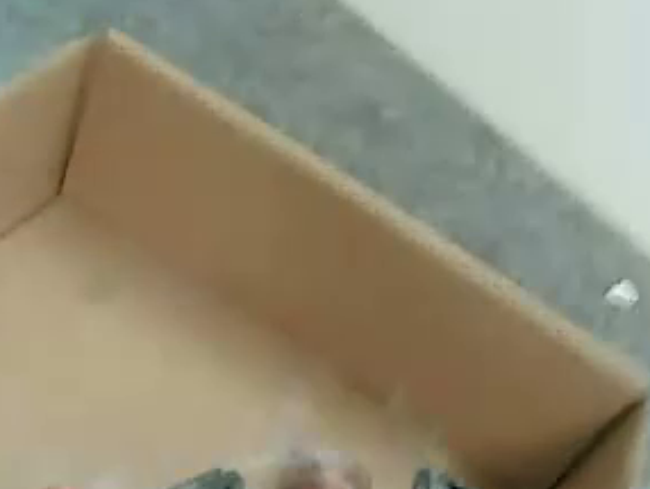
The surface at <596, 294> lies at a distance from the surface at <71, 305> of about 0.178 m.
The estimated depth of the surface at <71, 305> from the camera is 0.250 m.
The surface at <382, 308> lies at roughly 0.238 m from the camera.
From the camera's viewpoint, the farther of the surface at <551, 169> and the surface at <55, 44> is the surface at <551, 169>.
